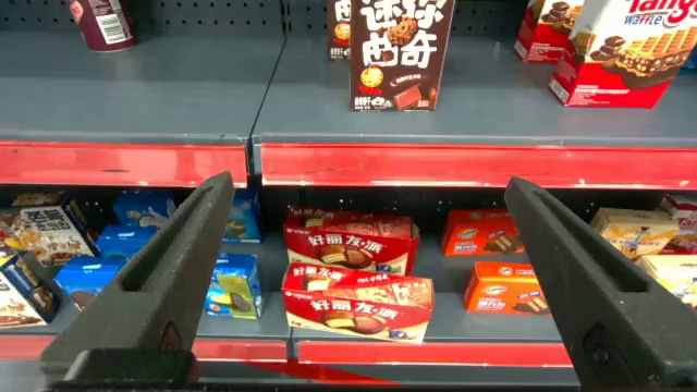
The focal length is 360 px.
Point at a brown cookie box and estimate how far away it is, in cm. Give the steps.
Pixel: (394, 54)
Opposite edges: (351, 55), (444, 55)
Size in the image = 444 - 351 = 93 px
True size ≈ 9.6 cm
Depth = focal length · true size / size in the image = 360 · 9.6 / 93 = 37.2 cm
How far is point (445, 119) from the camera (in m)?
0.386
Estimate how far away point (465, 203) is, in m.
0.786
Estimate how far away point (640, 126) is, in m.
0.366
